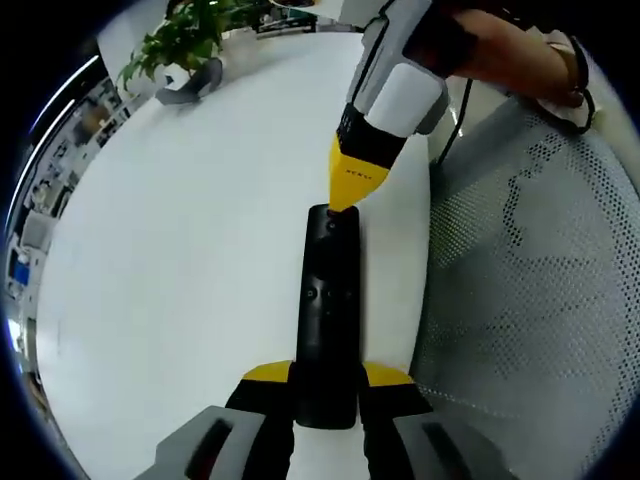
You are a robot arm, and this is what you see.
Input: For this image, is pixel (284, 295) less than 20 cm away from the camera? Write 1 for yes and 0 for no.
Output: 1
Input: Depth-wise, pixel (227, 310) or pixel (282, 190): which comes first? Reply in plain English.
Output: The closer one is pixel (227, 310).
Input: Not the pixel distance, the real one: how far is pixel (366, 269) from pixel (284, 295)? Reply in plain English.
Output: That's roughly 6.1 cm.
Input: If I'm looking through this camera, how far away is pixel (310, 209)? Reply in plain English.
Output: 13.5 cm from the camera.
Input: Estimate the distance between the camera and pixel (366, 269). Reply in plain English.
Output: I'd estimate 14.9 cm.
Input: Pixel (201, 242) — depth? Reply in plain English.
Output: Somewhere near 16.2 cm.
Input: Where along the depth axis is pixel (460, 183), counting from the camera? Reply in plain English.
Output: About 15.1 cm.
